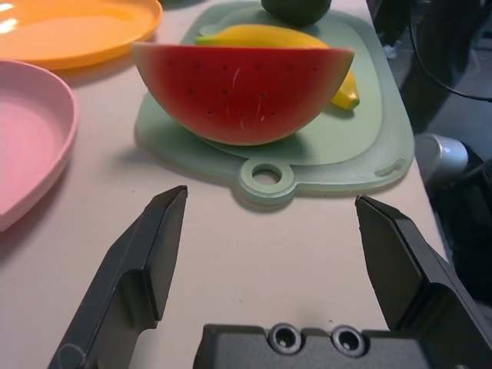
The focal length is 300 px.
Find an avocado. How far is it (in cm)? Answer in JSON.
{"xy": [300, 13], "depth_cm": 35.2}
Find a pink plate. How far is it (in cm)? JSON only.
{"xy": [38, 107], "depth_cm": 23.8}
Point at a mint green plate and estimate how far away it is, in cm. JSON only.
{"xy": [357, 151], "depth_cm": 21.7}
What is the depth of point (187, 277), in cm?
15.9
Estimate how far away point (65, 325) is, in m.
0.140
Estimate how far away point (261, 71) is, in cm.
18.3
